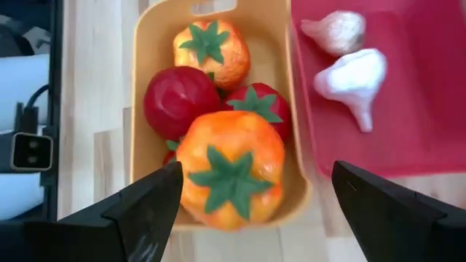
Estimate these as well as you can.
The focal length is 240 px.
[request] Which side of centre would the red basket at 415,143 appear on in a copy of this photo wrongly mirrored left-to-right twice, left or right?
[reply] right
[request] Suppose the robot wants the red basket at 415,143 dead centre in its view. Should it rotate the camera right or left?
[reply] right
